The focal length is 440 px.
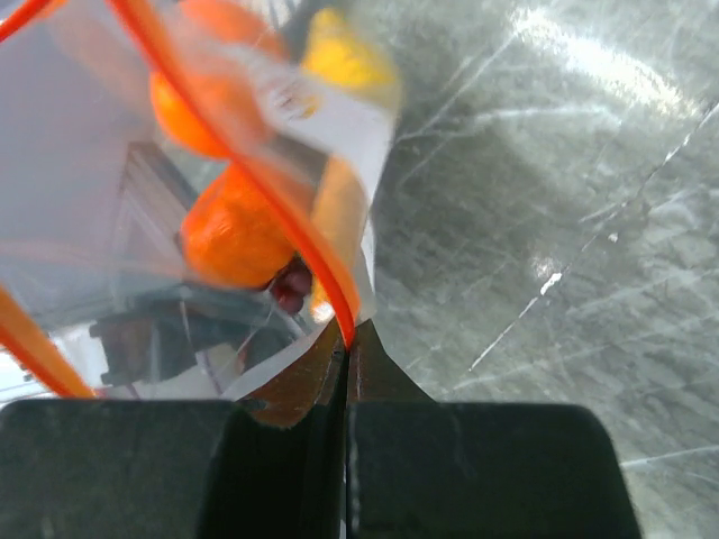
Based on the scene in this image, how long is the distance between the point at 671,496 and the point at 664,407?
61 millimetres

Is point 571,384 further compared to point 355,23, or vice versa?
point 355,23

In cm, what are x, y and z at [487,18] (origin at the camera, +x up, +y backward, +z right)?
(17.2, -30.3, 8.2)

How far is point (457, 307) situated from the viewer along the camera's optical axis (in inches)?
13.97

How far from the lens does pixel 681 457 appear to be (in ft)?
0.904

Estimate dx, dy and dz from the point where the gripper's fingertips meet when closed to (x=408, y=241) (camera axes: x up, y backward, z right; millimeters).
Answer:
(40, -224, 39)

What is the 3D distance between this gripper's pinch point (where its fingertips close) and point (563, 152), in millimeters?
215

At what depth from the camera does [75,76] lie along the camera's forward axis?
0.505 metres

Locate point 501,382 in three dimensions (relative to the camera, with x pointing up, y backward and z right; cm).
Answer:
(-9.0, -34.2, 10.4)

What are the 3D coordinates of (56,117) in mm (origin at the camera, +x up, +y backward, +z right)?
(179, -523, -373)

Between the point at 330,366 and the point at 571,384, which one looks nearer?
the point at 330,366

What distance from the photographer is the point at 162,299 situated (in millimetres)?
447

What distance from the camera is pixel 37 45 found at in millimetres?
460

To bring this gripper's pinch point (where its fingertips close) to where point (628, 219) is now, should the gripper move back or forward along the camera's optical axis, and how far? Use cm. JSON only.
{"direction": "forward", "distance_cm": 12.3}

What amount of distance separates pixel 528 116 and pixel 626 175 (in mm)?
74

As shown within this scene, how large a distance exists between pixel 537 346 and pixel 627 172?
0.132 meters

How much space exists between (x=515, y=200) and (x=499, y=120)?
2.25 inches

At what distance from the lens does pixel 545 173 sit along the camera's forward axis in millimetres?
298

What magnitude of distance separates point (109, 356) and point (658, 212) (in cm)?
45.7

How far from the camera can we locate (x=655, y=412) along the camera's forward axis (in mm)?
280

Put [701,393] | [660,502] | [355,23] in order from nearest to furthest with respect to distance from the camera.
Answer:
[701,393] < [660,502] < [355,23]

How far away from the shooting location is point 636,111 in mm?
260

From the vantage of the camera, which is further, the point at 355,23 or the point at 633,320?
the point at 355,23

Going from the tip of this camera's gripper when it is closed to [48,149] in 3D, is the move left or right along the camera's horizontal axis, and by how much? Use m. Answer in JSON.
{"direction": "left", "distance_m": 0.392}

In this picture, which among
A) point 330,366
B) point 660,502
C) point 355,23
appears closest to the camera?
point 330,366

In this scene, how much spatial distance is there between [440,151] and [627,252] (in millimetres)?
149

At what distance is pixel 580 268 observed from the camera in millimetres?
294
